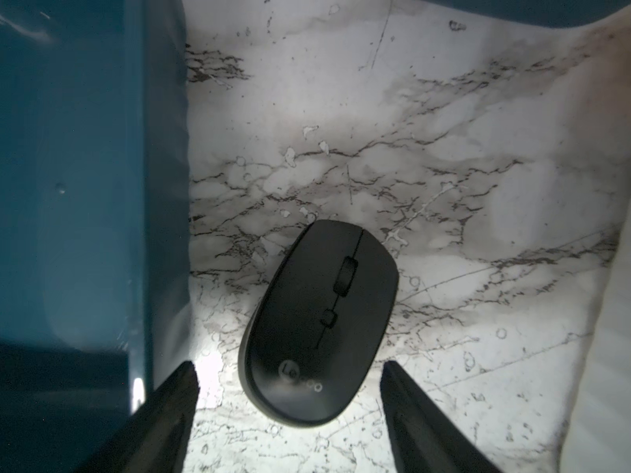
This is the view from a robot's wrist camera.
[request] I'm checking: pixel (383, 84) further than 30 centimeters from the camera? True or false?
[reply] False
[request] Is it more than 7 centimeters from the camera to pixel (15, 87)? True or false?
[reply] True
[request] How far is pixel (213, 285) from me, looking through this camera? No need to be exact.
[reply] 14 centimeters
